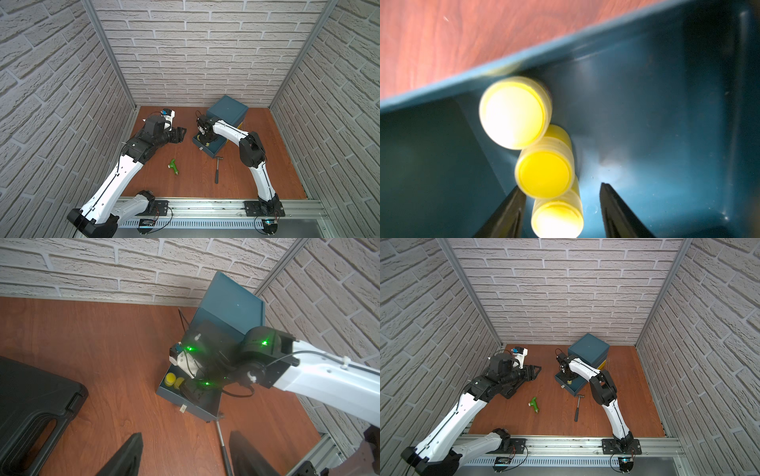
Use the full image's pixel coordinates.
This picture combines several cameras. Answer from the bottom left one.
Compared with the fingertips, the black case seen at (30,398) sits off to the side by 0.30 m to the left.
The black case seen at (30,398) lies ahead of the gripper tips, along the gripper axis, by 0.13 m.
